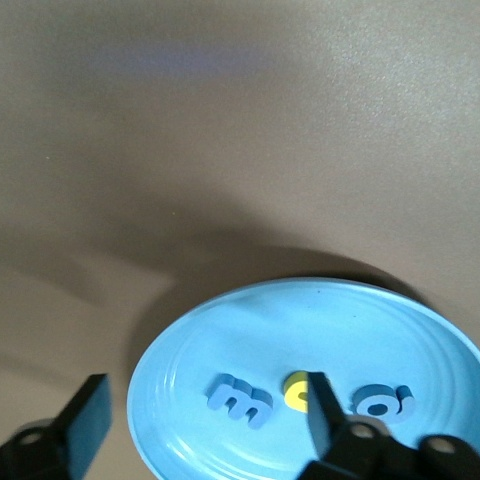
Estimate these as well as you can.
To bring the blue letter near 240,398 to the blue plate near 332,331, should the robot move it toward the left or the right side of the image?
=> right
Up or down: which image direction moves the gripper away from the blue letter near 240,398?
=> up
